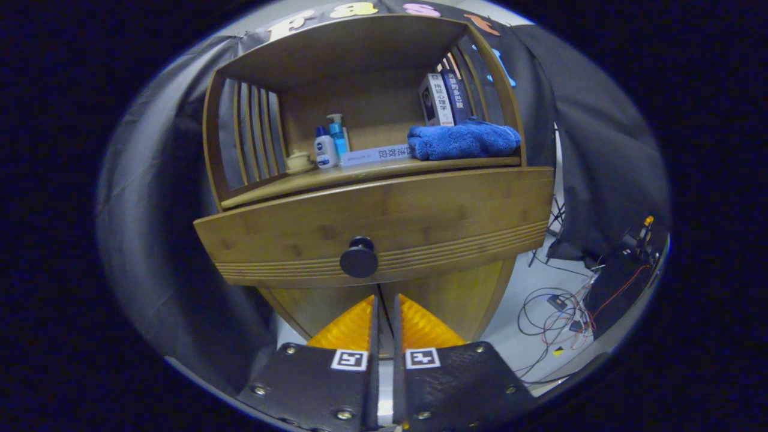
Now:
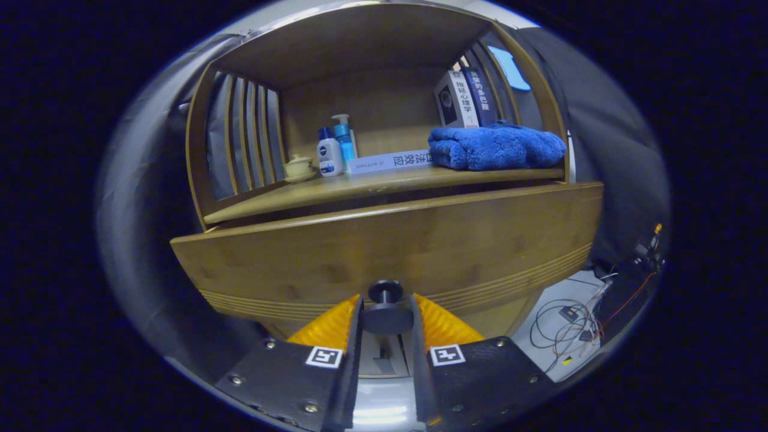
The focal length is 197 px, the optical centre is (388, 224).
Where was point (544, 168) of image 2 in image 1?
[500, 156]
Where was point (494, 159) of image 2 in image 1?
[448, 151]
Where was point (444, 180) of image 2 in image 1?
[411, 168]
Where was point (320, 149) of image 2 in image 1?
[317, 144]
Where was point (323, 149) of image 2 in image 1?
[319, 144]
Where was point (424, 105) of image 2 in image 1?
[410, 104]
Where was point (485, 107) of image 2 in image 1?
[459, 105]
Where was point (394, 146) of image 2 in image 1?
[382, 141]
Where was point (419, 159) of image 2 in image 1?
[400, 152]
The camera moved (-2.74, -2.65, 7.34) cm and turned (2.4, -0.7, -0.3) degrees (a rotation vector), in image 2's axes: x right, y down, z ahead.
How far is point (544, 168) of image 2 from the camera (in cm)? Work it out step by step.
Same point in image 1: (500, 156)
Lens distortion: too large to triangulate
Depth ≈ 18.7 cm
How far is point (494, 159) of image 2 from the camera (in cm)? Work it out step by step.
Same point in image 1: (448, 151)
Lens distortion: too large to triangulate
Depth ≈ 18.7 cm
